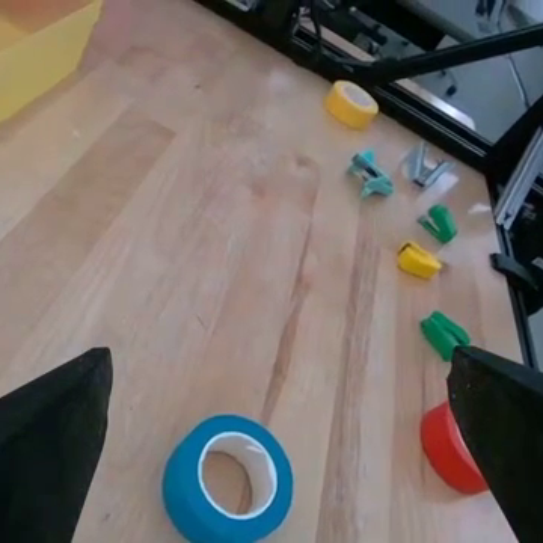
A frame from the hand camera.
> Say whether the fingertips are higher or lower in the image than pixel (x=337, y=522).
The fingertips are higher in the image.
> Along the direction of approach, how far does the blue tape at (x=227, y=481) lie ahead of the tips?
Looks like 108 millimeters.
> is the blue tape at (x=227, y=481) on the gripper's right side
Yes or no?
No
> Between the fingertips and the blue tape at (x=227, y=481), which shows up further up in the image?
The fingertips are further up in the image.
